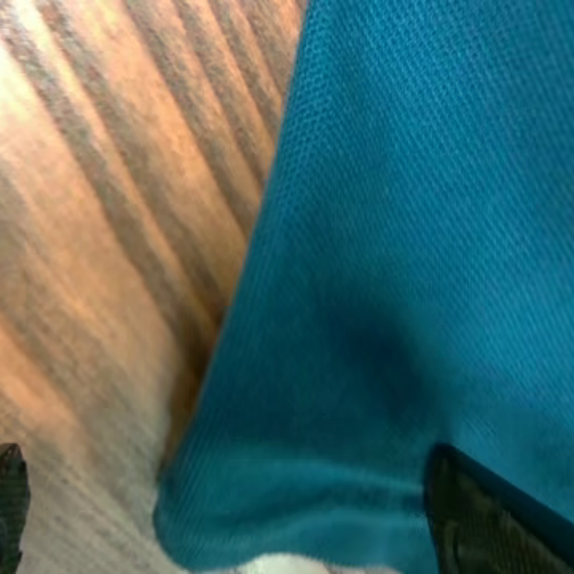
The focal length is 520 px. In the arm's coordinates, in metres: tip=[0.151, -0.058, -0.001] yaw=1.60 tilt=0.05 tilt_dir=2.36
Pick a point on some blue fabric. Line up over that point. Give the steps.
Blue fabric: at (487, 303)
Going straight down, the gripper lands at: (224, 450)
Error right in the picture ≈ 0.048 m
Error up in the picture ≈ 0.029 m
Picture right, in the arm's axes = (cos(yaw), sin(yaw)) = (cos(1.60), sin(1.60)) = (-0.029, 1.000)
Picture up, in the arm's axes = (-sin(yaw), cos(yaw)) = (-1.000, -0.029)
Move = error right × picture right + error up × picture up = 0.048 × (-0.029, 1.000) + 0.029 × (-1.000, -0.029) = (-0.030, 0.047) m
Target = tip + move = (0.151, -0.058) + (-0.030, 0.047) = (0.121, -0.011) m
Length of the move = √((-0.030)² + 0.047²) = 0.056 m
Lined up already (within 0.02 m)? 0.056 ≥ 0.02, so no
